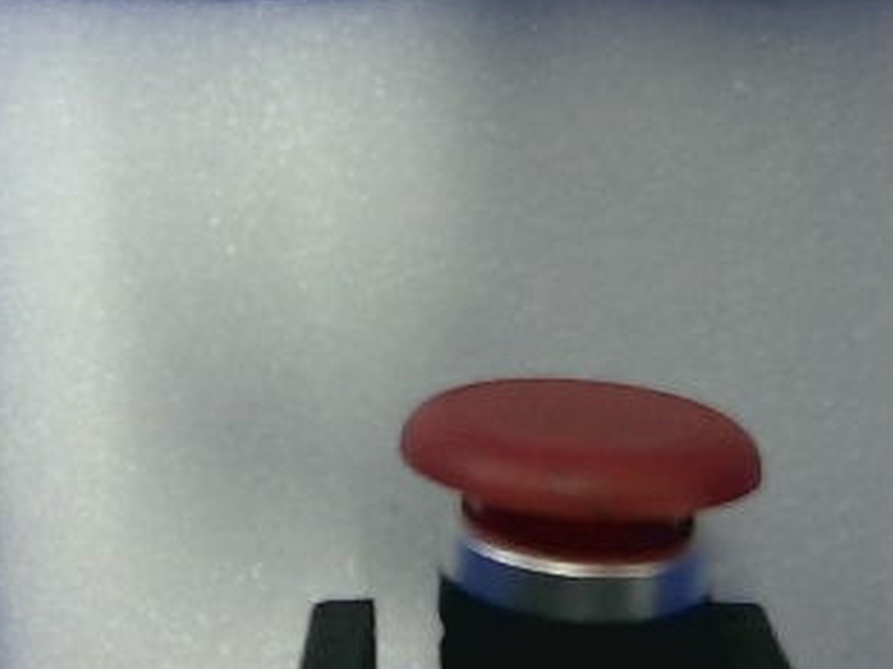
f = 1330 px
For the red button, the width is 1.8 centimetres.
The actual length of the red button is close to 3.4 centimetres.
